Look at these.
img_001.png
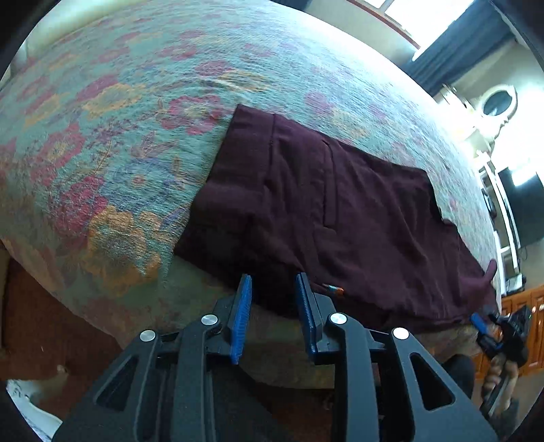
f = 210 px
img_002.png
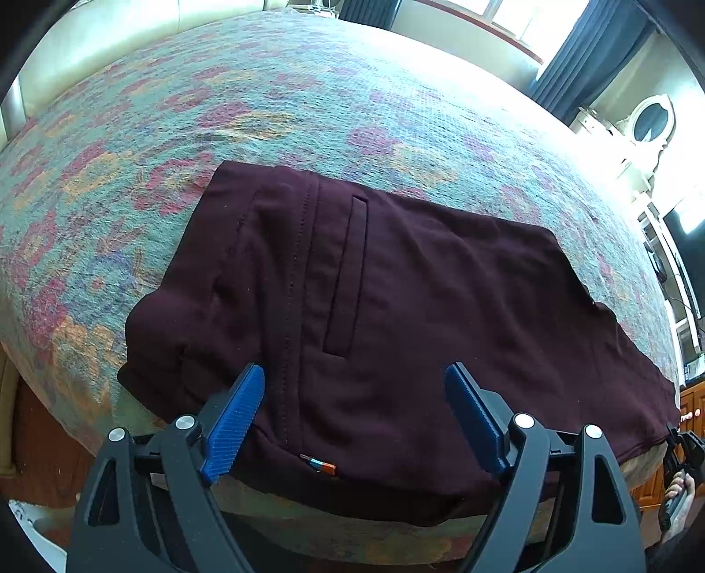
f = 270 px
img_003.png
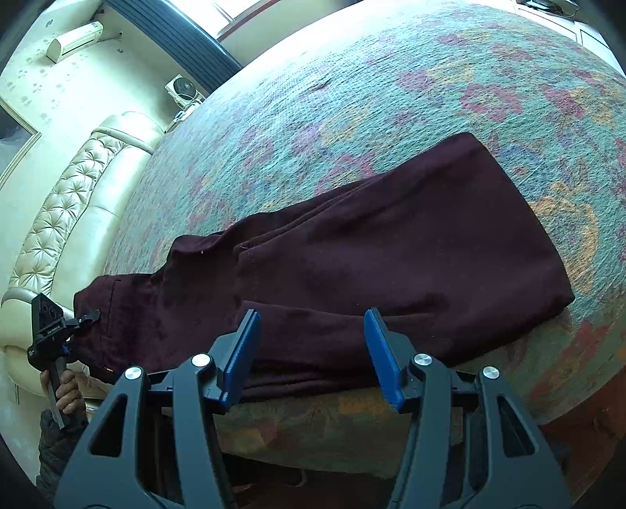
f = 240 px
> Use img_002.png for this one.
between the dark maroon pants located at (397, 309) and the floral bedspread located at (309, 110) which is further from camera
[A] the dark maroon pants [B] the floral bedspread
B
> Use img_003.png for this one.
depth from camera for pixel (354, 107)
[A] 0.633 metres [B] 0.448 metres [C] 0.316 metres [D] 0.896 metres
C
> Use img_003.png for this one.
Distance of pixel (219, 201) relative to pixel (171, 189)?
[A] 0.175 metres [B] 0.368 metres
B
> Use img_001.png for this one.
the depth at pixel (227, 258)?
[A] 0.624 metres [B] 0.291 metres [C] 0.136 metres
C
